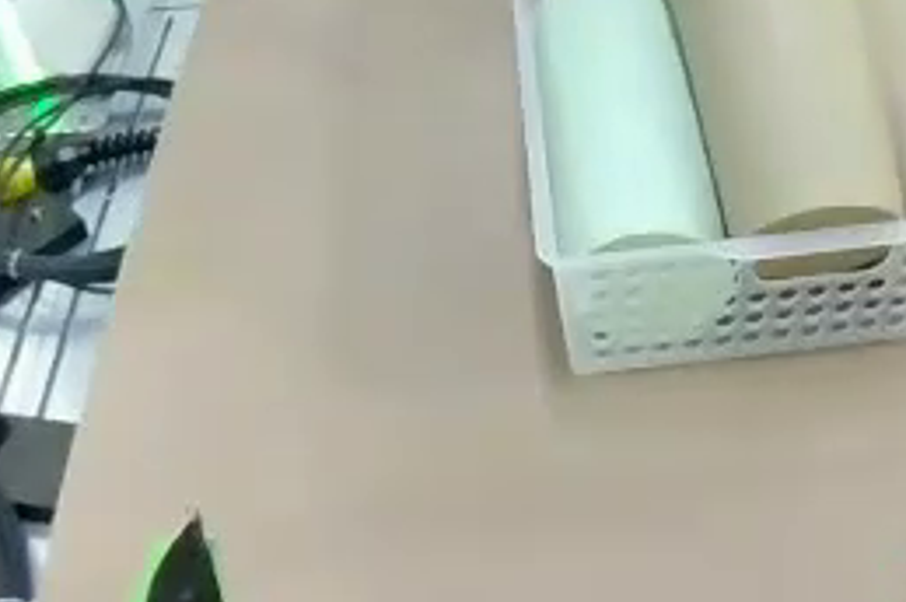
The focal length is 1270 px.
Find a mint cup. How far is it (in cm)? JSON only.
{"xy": [631, 110], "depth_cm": 49.6}
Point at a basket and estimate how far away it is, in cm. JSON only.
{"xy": [802, 292], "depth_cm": 47.4}
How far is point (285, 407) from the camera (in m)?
0.486
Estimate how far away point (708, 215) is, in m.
0.470
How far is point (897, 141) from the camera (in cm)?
48.7
